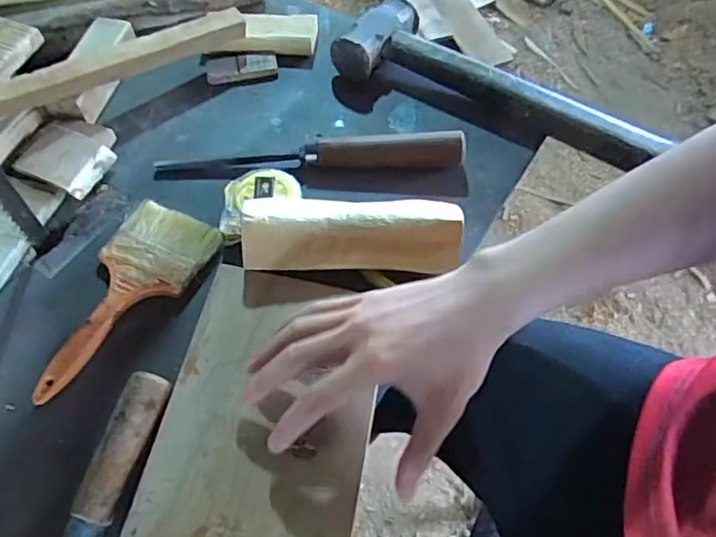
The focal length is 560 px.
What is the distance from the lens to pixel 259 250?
44.6 cm

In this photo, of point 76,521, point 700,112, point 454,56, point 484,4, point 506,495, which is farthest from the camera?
point 484,4

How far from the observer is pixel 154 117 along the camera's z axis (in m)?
0.577

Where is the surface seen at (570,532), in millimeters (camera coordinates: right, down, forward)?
(157, 196, 439)

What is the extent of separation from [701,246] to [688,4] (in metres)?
1.921

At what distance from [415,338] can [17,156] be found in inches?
17.08

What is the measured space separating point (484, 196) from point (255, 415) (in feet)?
0.935

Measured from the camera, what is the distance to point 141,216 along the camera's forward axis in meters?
0.501

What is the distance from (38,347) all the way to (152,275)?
0.345 feet

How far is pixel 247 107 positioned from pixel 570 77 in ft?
4.997

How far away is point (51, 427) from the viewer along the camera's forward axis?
414 mm

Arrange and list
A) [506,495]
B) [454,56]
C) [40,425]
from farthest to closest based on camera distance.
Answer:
[454,56] > [506,495] > [40,425]

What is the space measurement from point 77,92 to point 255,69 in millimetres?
186

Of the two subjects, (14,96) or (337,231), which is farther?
(14,96)

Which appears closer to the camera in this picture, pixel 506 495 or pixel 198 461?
pixel 198 461

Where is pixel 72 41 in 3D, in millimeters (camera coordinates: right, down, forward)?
(-334, -265, 627)

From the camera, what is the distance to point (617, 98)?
1772 mm

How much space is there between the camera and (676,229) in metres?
0.364

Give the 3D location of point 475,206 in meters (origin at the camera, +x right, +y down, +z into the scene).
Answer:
(0.106, -0.057, 0.522)

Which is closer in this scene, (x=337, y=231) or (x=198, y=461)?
(x=198, y=461)

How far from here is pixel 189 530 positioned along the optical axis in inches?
14.06

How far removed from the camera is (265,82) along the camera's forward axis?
60.7cm

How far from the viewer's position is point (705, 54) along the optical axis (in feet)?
5.717
